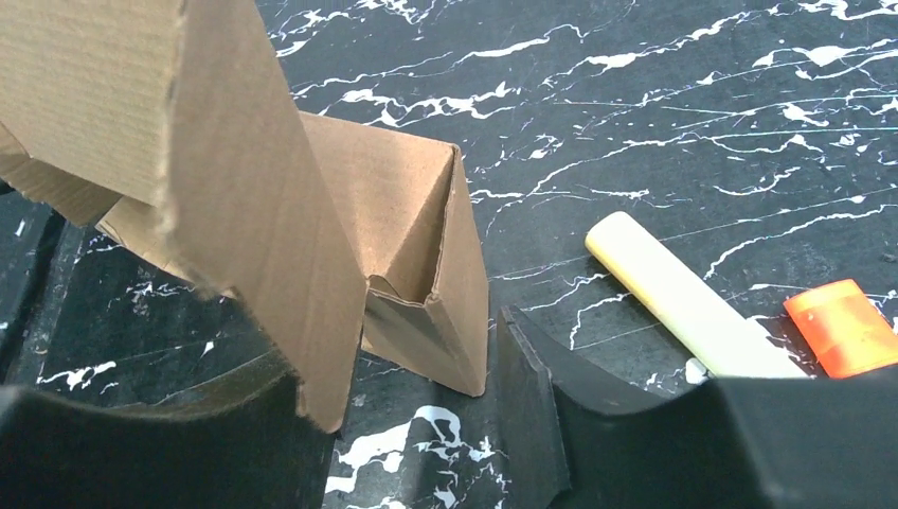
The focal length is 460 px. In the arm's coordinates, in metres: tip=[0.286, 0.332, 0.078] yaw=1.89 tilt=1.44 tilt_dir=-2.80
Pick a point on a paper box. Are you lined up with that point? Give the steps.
Paper box: pixel (301, 209)
Spot straight below the gripper: (425, 313)
Offset right in the picture ~ -0.005 m
Offset up in the picture ~ -0.016 m (measured parallel to the ground, though from here the point appears above the landing spot)
Picture right, in the arm's axes = (cos(yaw), sin(yaw)) = (cos(1.89), sin(1.89)) = (-0.314, 0.949)
Picture up, in the arm's axes = (-sin(yaw), cos(yaw)) = (-0.949, -0.314)
Move = offset right * picture right + offset up * picture up = -0.005 * (-0.314, 0.949) + (-0.016) * (-0.949, -0.314) = (0.017, 0.000) m
Target = tip + move = (0.286, 0.332) + (0.017, 0.000) = (0.303, 0.332) m
Length of the move = sqrt(0.017**2 + 0.000**2) = 0.017 m
Lined up (within 0.02 m)? 0.017 < 0.02, so yes
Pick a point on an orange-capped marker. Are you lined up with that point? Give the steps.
Orange-capped marker: pixel (846, 331)
Spot straight below the gripper: (425, 313)
Offset right in the picture ~ 0.147 m
Offset up in the picture ~ -0.001 m
Picture right, in the arm's axes = (cos(yaw), sin(yaw)) = (cos(1.89), sin(1.89)) = (-0.314, 0.949)
Picture up, in the arm's axes = (-sin(yaw), cos(yaw)) = (-0.949, -0.314)
Move = offset right * picture right + offset up * picture up = 0.147 * (-0.314, 0.949) + (-0.001) * (-0.949, -0.314) = (-0.045, 0.140) m
Target = tip + move = (0.286, 0.332) + (-0.045, 0.140) = (0.241, 0.472) m
Length of the move = sqrt((-0.045)**2 + 0.140**2) = 0.147 m
Lined up (within 0.02 m)? 0.147 >= 0.02, so no
